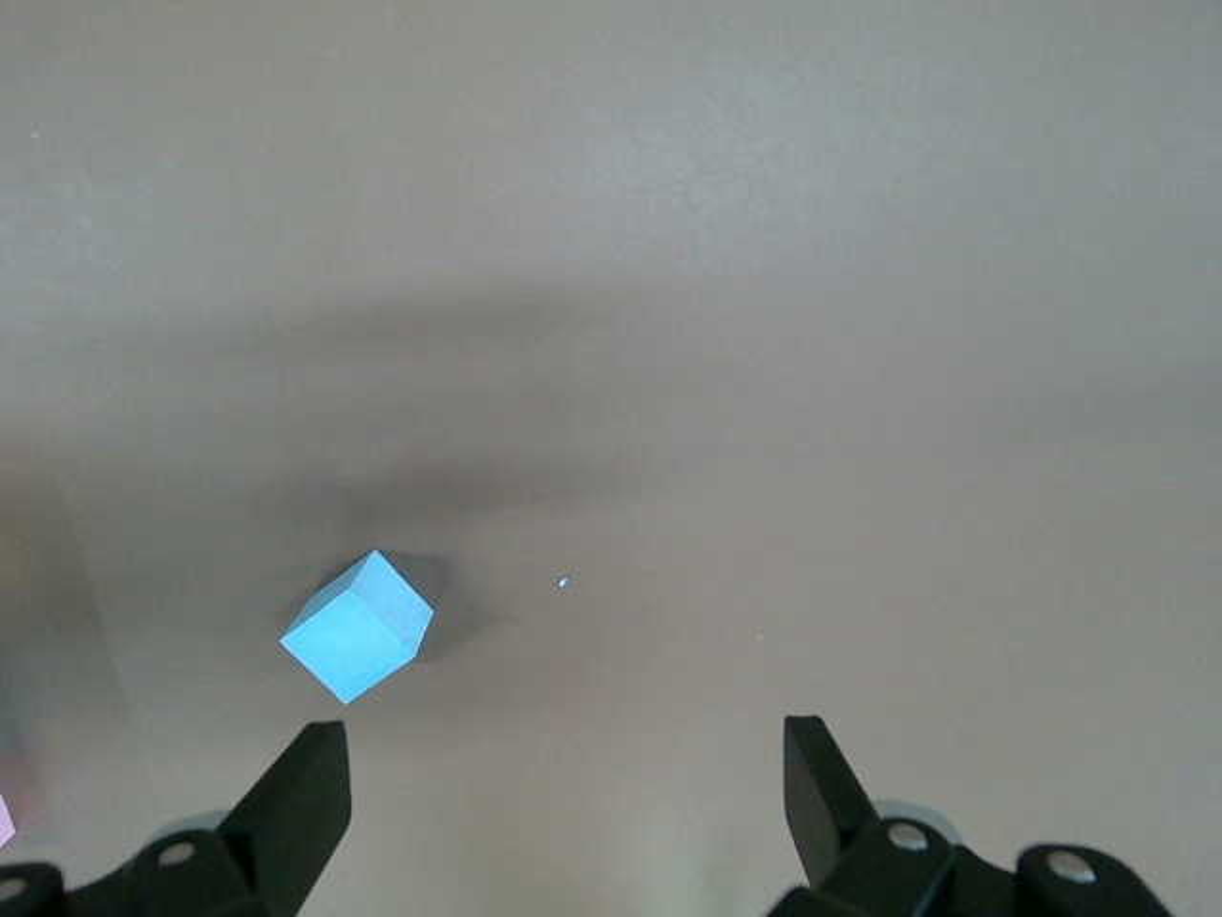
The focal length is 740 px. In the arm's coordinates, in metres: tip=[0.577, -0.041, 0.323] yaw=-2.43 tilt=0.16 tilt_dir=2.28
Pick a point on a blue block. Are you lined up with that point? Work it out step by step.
Blue block: at (363, 625)
Going straight down, the gripper lands at: (592, 413)
Offset right in the image: about -0.142 m
Offset up in the image: about -0.119 m
Image right, in the arm's axes = (cos(yaw), sin(yaw)) = (cos(-2.43), sin(-2.43)) = (-0.757, -0.653)
Image up, in the arm's axes = (-sin(yaw), cos(yaw)) = (0.653, -0.757)
Move = offset right * image right + offset up * image up = -0.142 * (-0.757, -0.653) + (-0.119) * (0.653, -0.757) = (0.030, 0.183) m
Target = tip + move = (0.577, -0.041) + (0.030, 0.183) = (0.607, 0.142) m
Distance to move = sqrt(0.030^2 + 0.183^2) = 0.185 m
Lined up (within 0.02 m)? 0.185 >= 0.02, so no
